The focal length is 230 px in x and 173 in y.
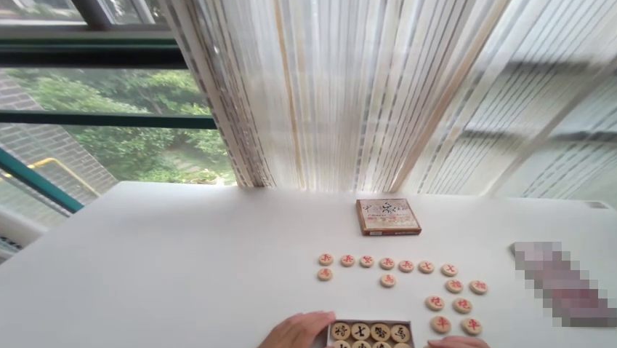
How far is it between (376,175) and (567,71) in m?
0.359

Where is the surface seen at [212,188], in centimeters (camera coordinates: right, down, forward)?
(-24.3, 5.4, 59.7)

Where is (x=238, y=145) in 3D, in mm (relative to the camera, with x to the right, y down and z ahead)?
(-143, -70, 508)

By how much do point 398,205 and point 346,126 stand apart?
244 mm

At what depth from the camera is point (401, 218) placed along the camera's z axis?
0.445 m

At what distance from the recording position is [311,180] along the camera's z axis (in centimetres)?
57.1

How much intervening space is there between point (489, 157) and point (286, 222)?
1.714 feet

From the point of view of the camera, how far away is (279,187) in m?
0.607

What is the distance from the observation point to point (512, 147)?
472 millimetres

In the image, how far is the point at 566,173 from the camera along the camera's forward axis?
1.687 ft

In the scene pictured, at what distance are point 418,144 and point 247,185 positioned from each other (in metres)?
0.422

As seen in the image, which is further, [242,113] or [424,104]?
[242,113]

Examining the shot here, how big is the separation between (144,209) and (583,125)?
3.158ft

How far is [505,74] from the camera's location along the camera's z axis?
1.242 ft

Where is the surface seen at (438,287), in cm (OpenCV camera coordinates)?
(21.1, 24.1, 31.4)

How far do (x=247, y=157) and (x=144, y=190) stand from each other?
29.2 cm

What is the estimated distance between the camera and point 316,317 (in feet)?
0.829

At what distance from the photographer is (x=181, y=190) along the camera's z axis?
58.2cm

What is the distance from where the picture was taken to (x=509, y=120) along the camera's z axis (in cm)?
43.6

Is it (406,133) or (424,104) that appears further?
(406,133)
